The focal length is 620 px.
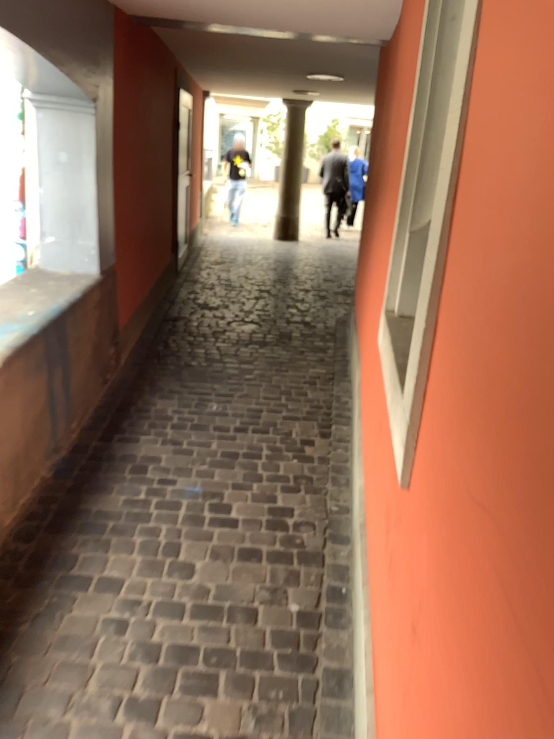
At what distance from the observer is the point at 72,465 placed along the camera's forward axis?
267cm

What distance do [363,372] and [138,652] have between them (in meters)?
1.26

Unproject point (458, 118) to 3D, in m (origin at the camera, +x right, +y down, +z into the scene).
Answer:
(0.28, -0.38, 0.96)

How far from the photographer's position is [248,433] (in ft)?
10.2

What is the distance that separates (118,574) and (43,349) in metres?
0.92

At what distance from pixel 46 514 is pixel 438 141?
183 cm

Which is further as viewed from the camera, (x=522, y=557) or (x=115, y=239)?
(x=115, y=239)

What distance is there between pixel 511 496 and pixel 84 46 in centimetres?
298

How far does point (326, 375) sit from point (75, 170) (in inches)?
75.1

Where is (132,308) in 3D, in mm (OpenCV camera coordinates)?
(-994, -364, 4305)

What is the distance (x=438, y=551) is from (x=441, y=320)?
14.0 inches

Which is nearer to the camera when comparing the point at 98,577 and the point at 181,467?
the point at 98,577

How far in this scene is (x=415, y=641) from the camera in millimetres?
926

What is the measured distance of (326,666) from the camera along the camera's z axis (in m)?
1.70

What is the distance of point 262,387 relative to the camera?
3.70 meters

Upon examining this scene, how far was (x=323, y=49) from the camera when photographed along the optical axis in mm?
4527

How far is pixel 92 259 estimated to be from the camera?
336cm

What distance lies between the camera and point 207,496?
250 centimetres

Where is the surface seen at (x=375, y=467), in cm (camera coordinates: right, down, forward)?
(30, 32, 187)

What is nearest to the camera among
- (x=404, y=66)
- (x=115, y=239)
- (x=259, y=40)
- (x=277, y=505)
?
(x=277, y=505)

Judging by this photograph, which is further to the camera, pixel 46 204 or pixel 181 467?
pixel 46 204

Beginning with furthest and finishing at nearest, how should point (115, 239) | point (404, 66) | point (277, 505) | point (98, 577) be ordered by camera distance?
point (115, 239)
point (404, 66)
point (277, 505)
point (98, 577)

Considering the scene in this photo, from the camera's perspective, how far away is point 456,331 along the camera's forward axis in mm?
852
